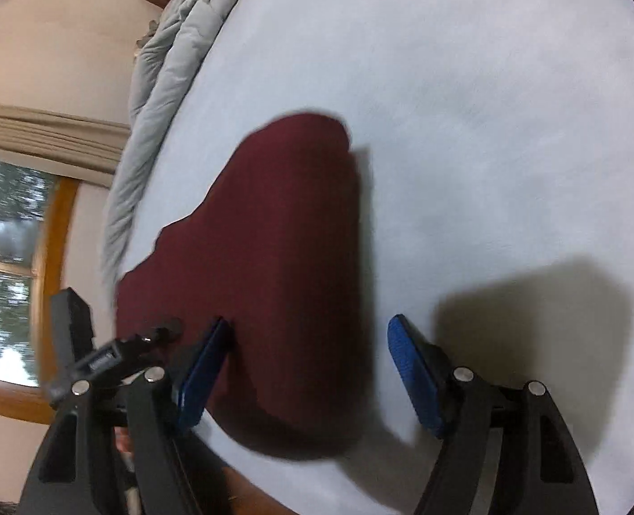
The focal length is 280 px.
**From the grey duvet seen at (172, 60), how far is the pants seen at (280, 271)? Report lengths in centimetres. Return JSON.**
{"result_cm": 87.6}

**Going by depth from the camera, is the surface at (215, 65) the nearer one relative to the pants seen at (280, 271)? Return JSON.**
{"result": false}

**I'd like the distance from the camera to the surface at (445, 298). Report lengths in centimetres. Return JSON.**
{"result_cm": 10.8}

